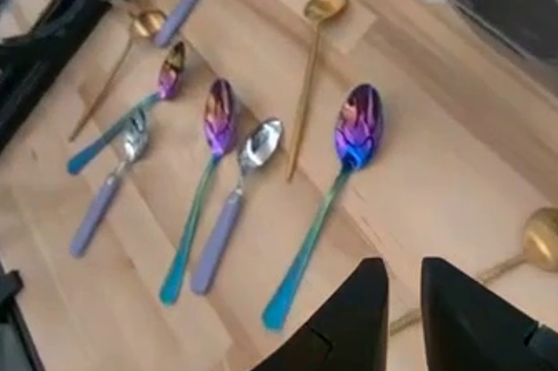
From the camera's view, which side of the teal spoon at <327, 202> should I push, right or left, to slide it away from the gold spoon at <548, 238>? Answer: Right
Suppose the gold spoon at <548, 238> and the teal spoon at <327, 202> swapped positions. From the camera's view, which side of the gold spoon at <548, 238> would the teal spoon at <327, 202> sit on, left or right? Answer: Right
